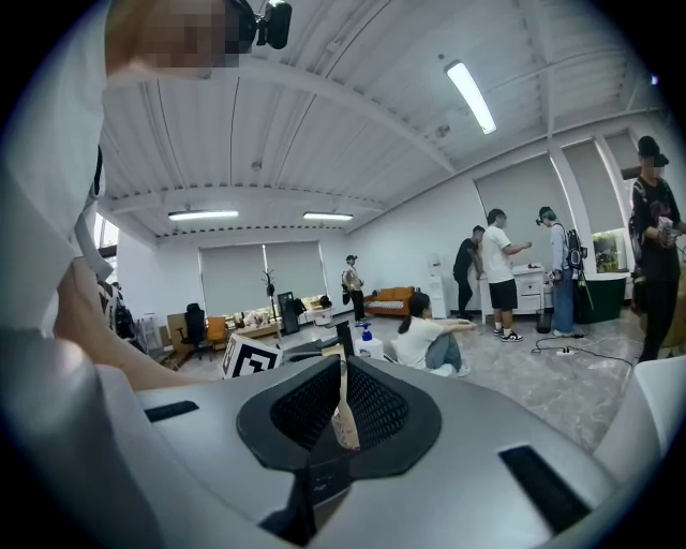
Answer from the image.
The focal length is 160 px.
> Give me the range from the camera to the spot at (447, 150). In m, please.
Depth: 1.975 meters.
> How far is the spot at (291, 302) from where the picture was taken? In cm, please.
Approximately 389.3 centimeters.
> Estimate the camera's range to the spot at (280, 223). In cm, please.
Looks like 396.3 centimeters.
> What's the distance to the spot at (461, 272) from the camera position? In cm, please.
Looks like 237.3 centimeters.
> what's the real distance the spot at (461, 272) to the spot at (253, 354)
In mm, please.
Roughly 3013 millimeters.
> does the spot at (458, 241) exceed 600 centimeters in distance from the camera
no
